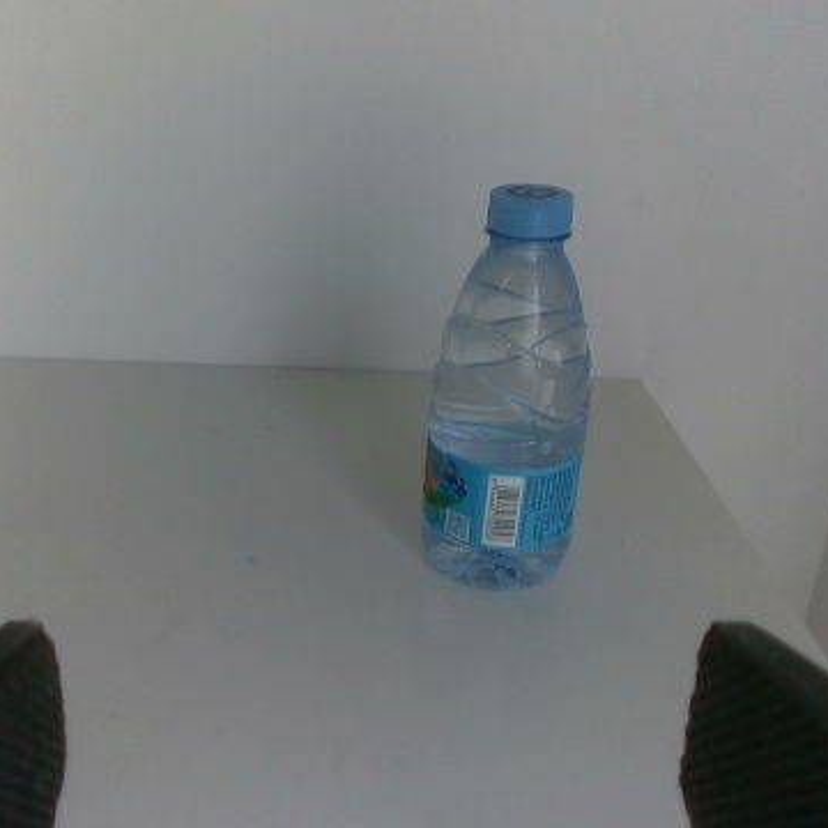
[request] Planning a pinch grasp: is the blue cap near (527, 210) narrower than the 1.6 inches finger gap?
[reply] Yes
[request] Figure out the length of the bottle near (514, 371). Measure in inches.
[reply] 6.6
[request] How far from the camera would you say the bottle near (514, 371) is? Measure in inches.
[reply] 15.9
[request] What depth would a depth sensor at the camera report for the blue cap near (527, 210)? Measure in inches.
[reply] 15.1
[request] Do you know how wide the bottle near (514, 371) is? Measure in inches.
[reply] 2.5
